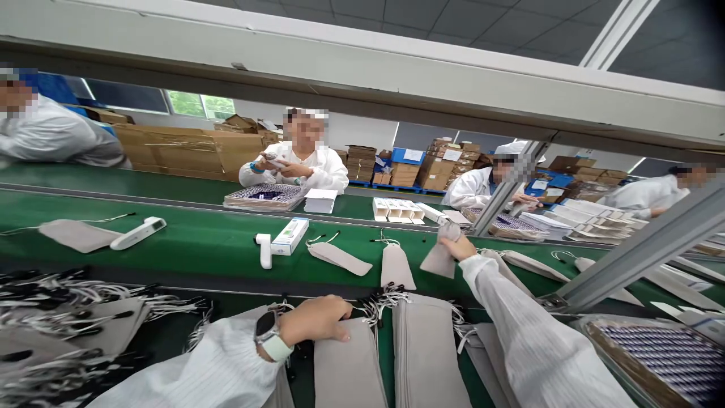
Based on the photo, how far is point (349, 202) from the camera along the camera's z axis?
97.8 centimetres

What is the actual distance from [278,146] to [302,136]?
5.51 inches

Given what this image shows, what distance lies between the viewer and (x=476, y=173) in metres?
1.029

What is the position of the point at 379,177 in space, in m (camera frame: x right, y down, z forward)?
(0.234, -0.716, 3.424)

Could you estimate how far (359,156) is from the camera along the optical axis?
327.7 cm

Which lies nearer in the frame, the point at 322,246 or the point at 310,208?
the point at 322,246

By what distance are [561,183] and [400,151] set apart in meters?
3.647

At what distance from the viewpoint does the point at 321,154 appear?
0.935m

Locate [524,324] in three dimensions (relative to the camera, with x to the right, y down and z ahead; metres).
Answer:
(0.216, 0.215, 0.241)

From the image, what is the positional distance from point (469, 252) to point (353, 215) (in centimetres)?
63.8

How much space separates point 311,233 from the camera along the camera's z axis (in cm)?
59.1

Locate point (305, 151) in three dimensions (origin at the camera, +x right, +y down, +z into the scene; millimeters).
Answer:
(-322, -372, 914)

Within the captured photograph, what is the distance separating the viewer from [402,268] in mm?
440

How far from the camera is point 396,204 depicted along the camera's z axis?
0.808 m

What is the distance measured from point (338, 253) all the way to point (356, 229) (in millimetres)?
185

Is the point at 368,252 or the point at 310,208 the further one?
the point at 310,208

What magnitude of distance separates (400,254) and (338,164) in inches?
29.22

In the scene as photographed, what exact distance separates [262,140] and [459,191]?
1396 mm

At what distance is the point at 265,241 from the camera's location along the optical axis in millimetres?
468

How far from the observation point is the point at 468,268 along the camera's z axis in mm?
348
